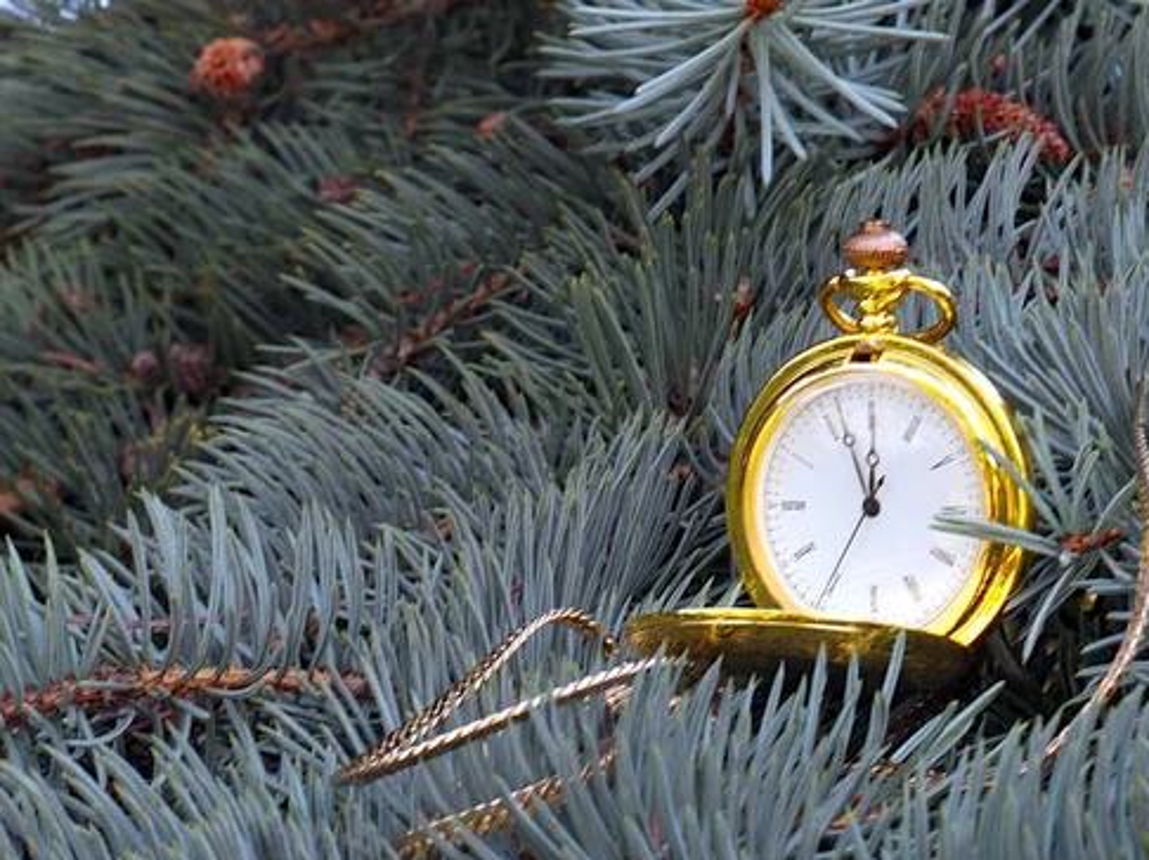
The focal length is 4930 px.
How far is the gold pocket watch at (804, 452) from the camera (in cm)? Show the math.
Endpoints: (887, 222), (644, 653)
Actual size: about 7.2 cm
Apparent size = sqrt((887 - 644)^2 + (653 - 222)^2) = 495 px
Distance from the camera = focal length * actual size / apparent size = 4930 * 7.2 / 495 = 71.7 cm
